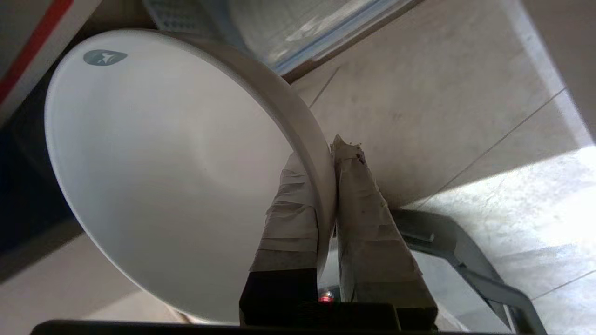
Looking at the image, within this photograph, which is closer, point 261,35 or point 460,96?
point 261,35

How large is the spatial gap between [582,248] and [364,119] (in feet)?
1.698

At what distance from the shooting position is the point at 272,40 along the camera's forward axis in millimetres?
340

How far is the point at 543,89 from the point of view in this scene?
1.656 ft

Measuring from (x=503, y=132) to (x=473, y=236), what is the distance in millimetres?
245

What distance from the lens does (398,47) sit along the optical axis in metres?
0.561

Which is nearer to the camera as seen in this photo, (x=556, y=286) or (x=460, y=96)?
(x=460, y=96)

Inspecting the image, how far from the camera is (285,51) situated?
33.9 centimetres

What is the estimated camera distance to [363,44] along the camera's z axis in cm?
58.0

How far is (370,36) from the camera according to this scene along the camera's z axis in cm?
57.0

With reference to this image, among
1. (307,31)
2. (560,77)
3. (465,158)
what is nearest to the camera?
(307,31)

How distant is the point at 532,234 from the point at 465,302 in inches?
10.18

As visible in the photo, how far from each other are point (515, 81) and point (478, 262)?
1.113ft

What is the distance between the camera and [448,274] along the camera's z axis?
0.477 m

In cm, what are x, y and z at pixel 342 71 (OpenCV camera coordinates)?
(8.5, -20.0, 61.4)

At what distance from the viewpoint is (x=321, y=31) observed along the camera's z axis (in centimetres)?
31.7

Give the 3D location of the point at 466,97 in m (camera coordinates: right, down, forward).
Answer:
(0.307, -0.133, 0.552)

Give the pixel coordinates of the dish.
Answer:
(153, 168)
